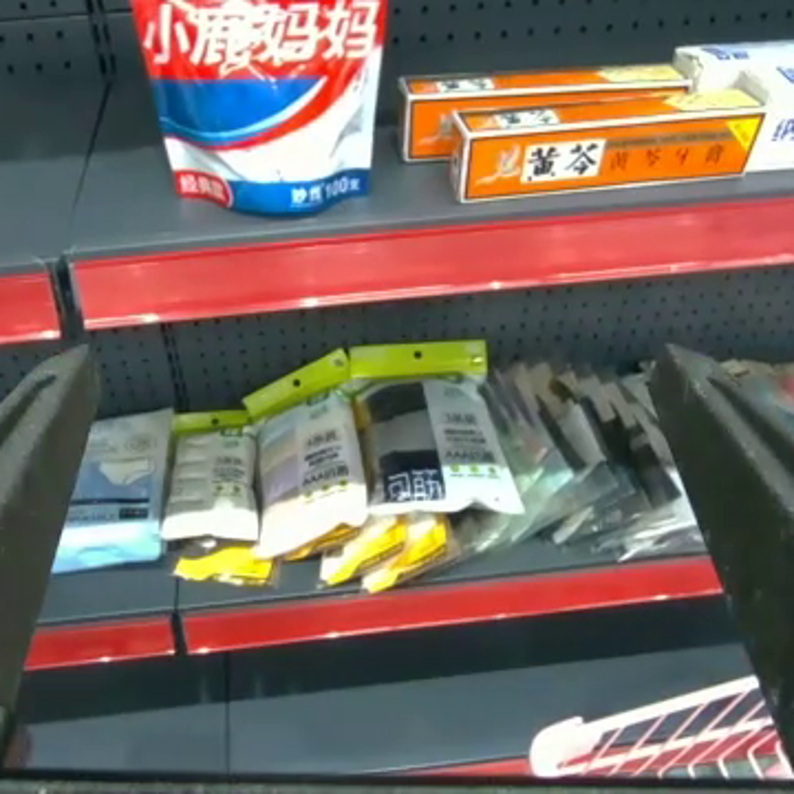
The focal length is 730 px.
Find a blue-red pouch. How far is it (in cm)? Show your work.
Pixel: (263, 98)
Endpoints: (157, 108), (376, 108)
Size in the image = 376 - 157 = 219 px
Actual size ≈ 12.7 cm
Distance from the camera = focal length * actual size / size in the image = 730 * 12.7 / 219 = 42.3 cm
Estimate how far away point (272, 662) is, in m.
1.082
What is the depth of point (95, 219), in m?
0.452
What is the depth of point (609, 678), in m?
1.081
